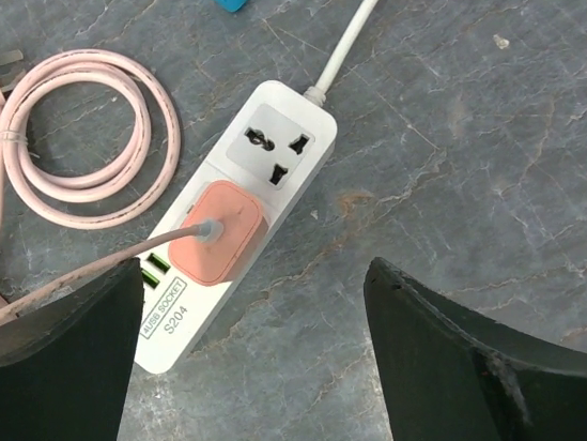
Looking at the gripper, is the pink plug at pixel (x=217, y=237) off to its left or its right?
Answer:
left
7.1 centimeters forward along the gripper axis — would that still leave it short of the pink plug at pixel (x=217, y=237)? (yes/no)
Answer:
no
